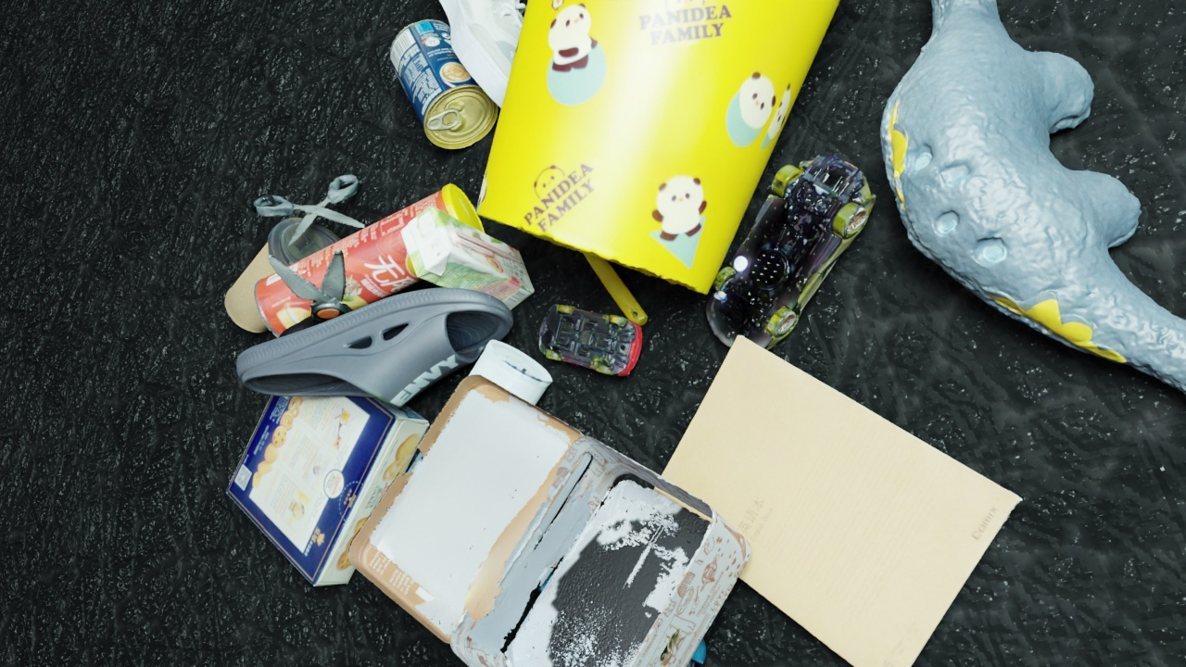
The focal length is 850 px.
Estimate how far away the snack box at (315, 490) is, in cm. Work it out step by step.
Opposite edges: (405, 409), (315, 586)
Physical size across the view ≈ 19.8 cm
Size in pixels = √((405 - 315)² + (586 - 409)²) = 199 px
Depth = focal length × physical size / size in pixels = 850 × 19.8 / 199 = 84.6 cm
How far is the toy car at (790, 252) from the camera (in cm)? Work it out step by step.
Opposite edges: (839, 158), (729, 346)
Physical size across the view ≈ 16.0 cm
Size in pixels = √((839 - 729)² + (346 - 158)²) = 218 px
Depth = focal length × physical size / size in pixels = 850 × 16.0 / 218 = 62.4 cm
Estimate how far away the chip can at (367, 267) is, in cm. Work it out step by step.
Opposite edges: (255, 314), (475, 209)
Physical size across the view ≈ 23.1 cm
Size in pixels = √((475 - 255)² + (314 - 209)²) = 244 px
Depth = focal length × physical size / size in pixels = 850 × 23.1 / 244 = 80.5 cm
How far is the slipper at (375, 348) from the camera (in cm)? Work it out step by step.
Opposite edges: (258, 391), (502, 303)
Physical size across the view ≈ 23.2 cm
Size in pixels = √((502 - 258)² + (391 - 303)²) = 259 px
Depth = focal length × physical size / size in pixels = 850 × 23.2 / 259 = 76.1 cm
